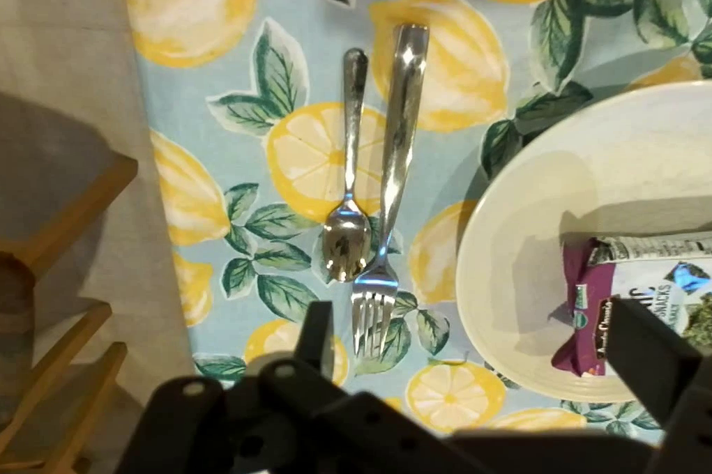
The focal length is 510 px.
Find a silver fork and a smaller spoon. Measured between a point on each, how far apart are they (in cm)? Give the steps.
Silver fork: pixel (376, 284), depth ~ 32.8 cm
Smaller spoon: pixel (348, 227), depth ~ 30.3 cm
Difference in the image plane ~ 3.9 cm
Depth difference = 32.8 - 30.3 = 2.5 cm
Distance = sqrt(difference in the image plane**2 + depth difference**2) = sqrt(3.9**2 + 2.5**2) = 4.6 cm
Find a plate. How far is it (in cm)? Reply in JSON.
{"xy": [683, 157], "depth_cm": 28.0}
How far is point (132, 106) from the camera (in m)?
1.052
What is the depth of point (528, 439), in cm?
9.5
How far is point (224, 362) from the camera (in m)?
0.373
